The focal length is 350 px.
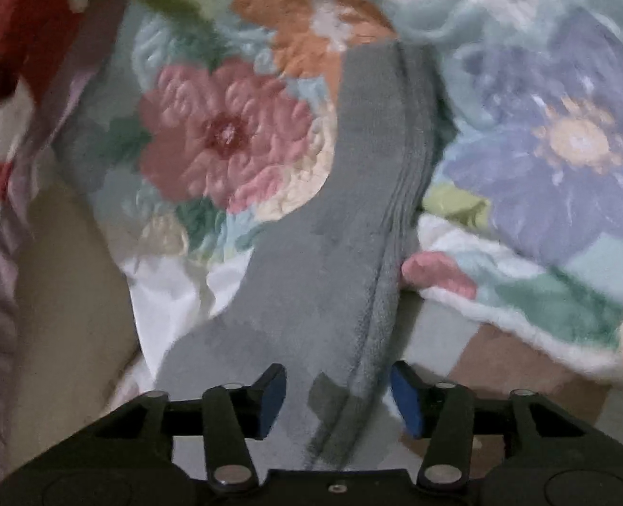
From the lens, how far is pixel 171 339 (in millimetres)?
249

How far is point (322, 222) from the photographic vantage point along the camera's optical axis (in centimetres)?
20.9

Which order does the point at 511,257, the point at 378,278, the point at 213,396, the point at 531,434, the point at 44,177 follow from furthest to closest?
the point at 44,177, the point at 378,278, the point at 511,257, the point at 213,396, the point at 531,434

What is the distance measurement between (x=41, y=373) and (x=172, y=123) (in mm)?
288

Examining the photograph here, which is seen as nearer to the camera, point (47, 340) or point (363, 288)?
point (363, 288)

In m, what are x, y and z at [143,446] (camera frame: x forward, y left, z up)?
(0.061, 0.035, -0.038)

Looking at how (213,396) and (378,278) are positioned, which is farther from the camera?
(378,278)

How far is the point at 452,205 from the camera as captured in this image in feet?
0.502

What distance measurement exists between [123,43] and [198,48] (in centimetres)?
7.0

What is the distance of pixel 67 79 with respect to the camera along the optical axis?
23.4 centimetres

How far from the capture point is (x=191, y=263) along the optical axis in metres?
0.283

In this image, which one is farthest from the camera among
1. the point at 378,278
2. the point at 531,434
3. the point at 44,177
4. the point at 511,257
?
the point at 44,177

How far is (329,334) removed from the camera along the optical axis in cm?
15.9

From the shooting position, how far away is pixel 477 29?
139 millimetres

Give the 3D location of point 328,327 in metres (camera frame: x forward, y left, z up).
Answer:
(0.162, -0.008, -0.033)

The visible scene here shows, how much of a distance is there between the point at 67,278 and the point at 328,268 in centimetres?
27.0

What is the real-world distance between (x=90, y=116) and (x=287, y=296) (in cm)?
23.8

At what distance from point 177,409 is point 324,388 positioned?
7.7 cm

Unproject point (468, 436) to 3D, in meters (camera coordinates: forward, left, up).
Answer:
(0.063, -0.032, -0.038)

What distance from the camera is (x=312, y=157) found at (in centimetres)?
26.5

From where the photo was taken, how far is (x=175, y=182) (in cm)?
29.4

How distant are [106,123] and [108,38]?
8.0 centimetres

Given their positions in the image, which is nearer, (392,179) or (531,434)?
(531,434)
